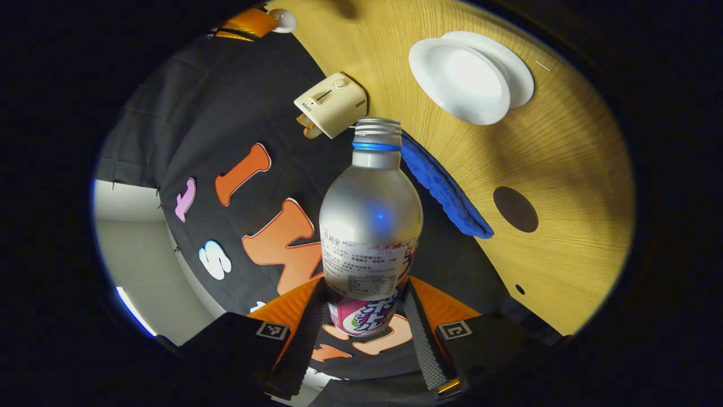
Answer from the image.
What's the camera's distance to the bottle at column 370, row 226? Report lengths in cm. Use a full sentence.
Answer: The scene depth at the bottle at column 370, row 226 is 8.2 cm.
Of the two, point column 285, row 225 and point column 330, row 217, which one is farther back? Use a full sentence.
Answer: Depth comparison of point column 285, row 225 and point column 330, row 217: the farther is point column 285, row 225.
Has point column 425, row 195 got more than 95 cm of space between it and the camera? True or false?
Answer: false
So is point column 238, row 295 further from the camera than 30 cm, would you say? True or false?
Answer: true
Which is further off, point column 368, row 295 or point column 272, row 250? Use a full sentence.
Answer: Of the pair point column 368, row 295 and point column 272, row 250, the one farther out is point column 272, row 250.
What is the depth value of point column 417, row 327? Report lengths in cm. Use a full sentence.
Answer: In camera coordinates, point column 417, row 327 has a depth of 7.7 cm.
